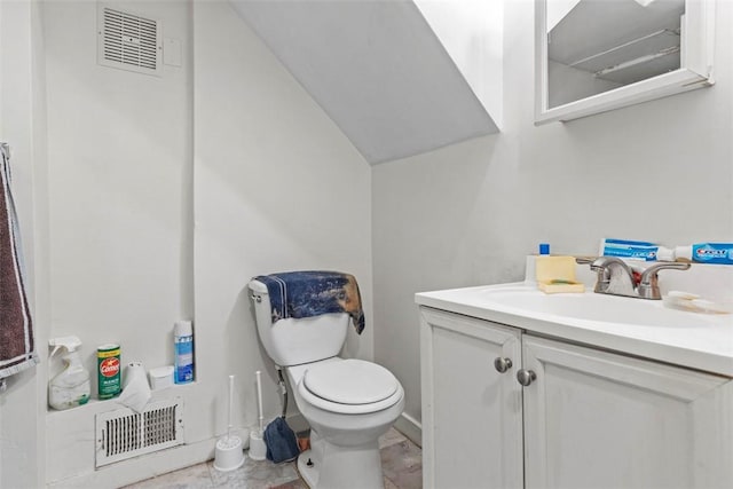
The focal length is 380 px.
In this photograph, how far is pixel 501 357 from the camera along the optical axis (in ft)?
2.71

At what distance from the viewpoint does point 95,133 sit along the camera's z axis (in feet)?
5.14

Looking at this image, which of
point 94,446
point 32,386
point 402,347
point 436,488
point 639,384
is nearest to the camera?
point 639,384

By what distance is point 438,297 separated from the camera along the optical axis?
3.28 ft

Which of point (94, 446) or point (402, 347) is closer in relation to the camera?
point (94, 446)

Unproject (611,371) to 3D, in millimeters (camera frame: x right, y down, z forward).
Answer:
(411, 214, 640)

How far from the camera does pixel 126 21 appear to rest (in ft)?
5.31

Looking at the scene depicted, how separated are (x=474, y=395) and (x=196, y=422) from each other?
53.2 inches

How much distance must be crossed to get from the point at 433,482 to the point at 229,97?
1737mm

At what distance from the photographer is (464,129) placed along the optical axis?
60.1 inches

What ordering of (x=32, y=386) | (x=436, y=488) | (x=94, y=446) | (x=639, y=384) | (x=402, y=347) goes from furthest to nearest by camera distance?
(x=402, y=347), (x=94, y=446), (x=32, y=386), (x=436, y=488), (x=639, y=384)

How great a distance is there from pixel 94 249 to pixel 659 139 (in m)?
1.99

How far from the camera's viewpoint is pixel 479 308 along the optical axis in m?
0.87

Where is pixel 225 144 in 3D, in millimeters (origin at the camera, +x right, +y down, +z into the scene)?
(-658, -463, 1770)

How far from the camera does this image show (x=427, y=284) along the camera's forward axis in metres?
1.77

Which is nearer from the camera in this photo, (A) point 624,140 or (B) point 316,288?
(A) point 624,140

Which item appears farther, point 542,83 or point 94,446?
point 94,446

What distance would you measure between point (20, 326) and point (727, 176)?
1931 millimetres

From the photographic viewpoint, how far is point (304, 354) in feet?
5.58

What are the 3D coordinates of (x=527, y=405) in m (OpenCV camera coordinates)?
(0.33, 0.33, 0.78)

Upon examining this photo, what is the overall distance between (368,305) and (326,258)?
0.37m

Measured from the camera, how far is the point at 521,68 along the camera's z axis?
1.34 meters

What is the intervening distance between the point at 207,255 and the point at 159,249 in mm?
212
